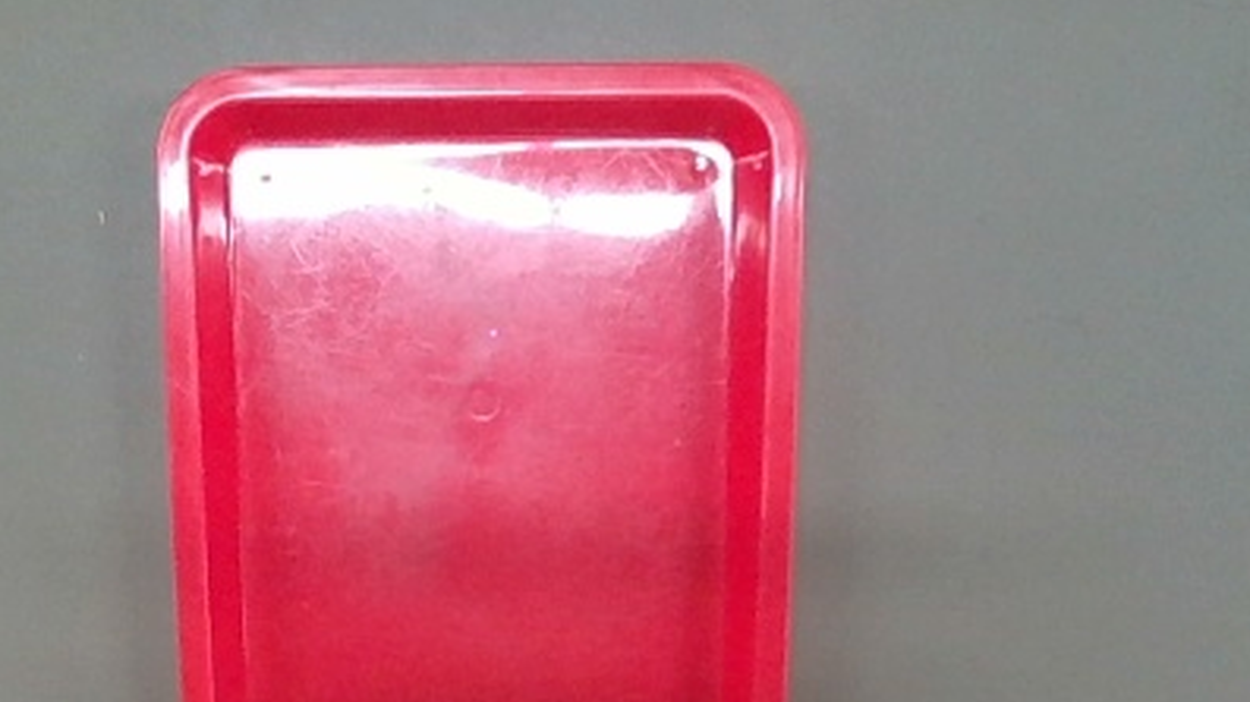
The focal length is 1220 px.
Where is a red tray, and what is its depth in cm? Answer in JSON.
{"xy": [483, 306], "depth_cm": 53.1}
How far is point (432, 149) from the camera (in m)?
0.520
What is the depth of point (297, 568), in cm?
55.3
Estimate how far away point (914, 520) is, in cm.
54.5
